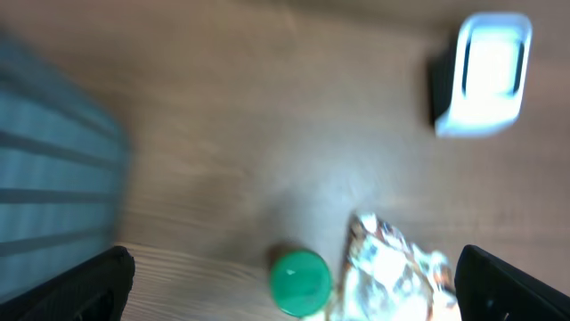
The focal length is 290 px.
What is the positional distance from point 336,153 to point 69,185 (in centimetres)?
33.9

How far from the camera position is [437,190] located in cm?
39.4

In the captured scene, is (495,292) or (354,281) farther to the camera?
(354,281)

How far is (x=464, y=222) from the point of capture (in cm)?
38.9

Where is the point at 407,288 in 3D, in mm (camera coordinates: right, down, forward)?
(145, 151, 343)

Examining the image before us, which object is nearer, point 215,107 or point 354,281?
point 354,281

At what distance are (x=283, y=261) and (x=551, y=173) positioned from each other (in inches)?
15.70

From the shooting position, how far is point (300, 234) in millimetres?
381

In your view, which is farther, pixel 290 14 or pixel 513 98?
pixel 290 14

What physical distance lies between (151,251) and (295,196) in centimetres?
19.9

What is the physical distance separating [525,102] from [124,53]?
0.582 metres

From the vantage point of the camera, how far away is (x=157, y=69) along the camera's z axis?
1.331 feet

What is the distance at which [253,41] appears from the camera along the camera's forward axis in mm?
416

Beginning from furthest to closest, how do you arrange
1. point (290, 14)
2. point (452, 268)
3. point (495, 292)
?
point (290, 14), point (452, 268), point (495, 292)

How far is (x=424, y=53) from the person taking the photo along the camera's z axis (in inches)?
16.57

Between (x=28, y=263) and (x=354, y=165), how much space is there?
0.415 m

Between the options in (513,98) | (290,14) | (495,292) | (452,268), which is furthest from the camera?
(290,14)

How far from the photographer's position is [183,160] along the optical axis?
38.9 centimetres

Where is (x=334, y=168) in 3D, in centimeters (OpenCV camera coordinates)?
(6.6, 0.9, 39.4)

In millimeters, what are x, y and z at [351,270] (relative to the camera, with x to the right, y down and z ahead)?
(83, 139, 367)

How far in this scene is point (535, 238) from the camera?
0.389 metres

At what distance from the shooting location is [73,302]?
70 millimetres

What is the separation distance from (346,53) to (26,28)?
45.7 centimetres
